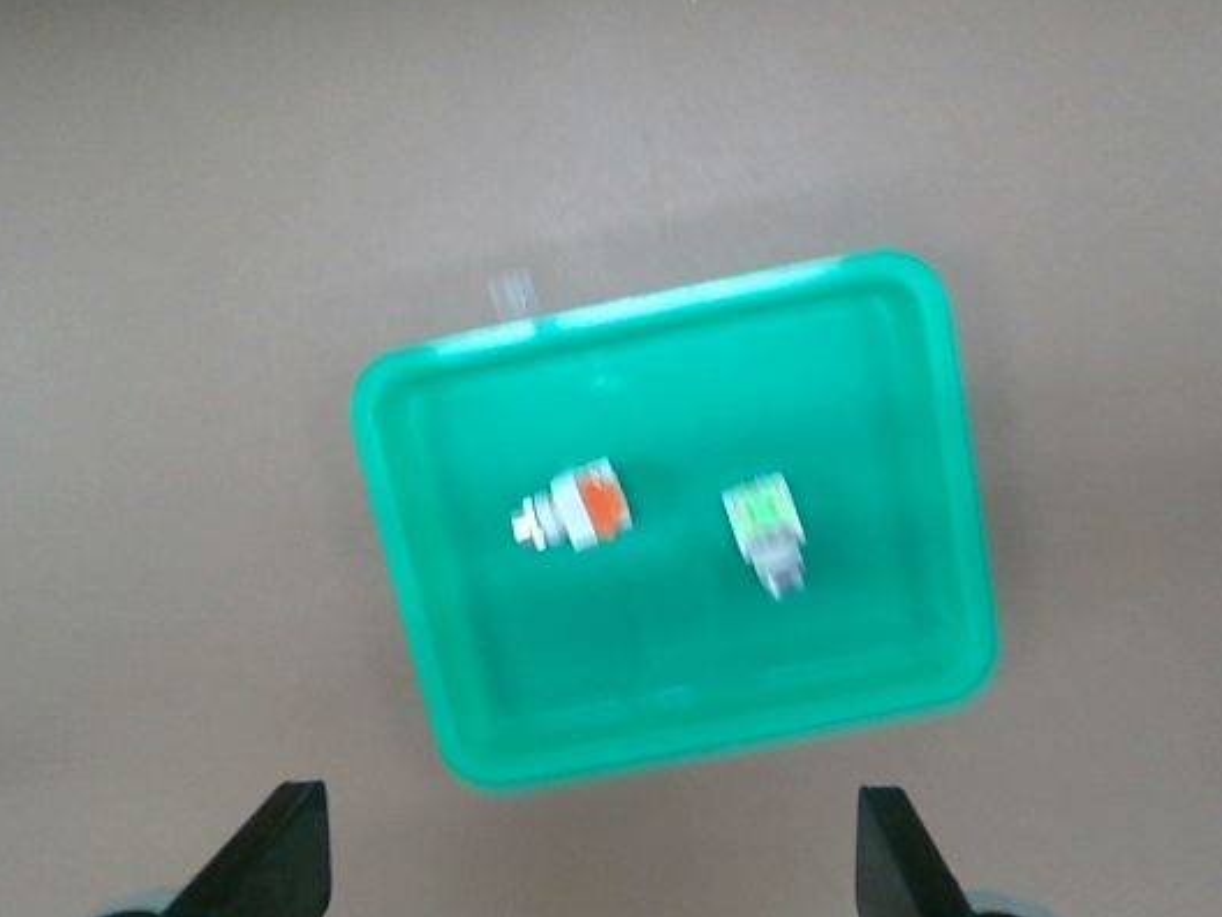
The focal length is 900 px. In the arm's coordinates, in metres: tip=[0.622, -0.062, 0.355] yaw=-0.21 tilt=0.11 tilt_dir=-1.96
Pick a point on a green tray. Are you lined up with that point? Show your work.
Green tray: at (878, 367)
Going straight down, the gripper lands at: (646, 451)
Offset right in the picture ≈ 0.133 m
Offset up in the picture ≈ 0.047 m
Picture right, in the arm's axes = (cos(yaw), sin(yaw)) = (cos(-0.21), sin(-0.21)) = (0.978, -0.208)
Picture up, in the arm's axes = (-sin(yaw), cos(yaw)) = (0.208, 0.978)
Move = offset right · picture right + offset up · picture up = 0.133 · (0.978, -0.208) + 0.047 · (0.208, 0.978) = (0.140, 0.018) m
New position = tip + move = (0.622, -0.062) + (0.140, 0.018) = (0.762, -0.044) m
Distance to move = √(0.140² + 0.018²) = 0.141 m
Lined up (within 0.02 m)? 0.141 ≥ 0.02, so no
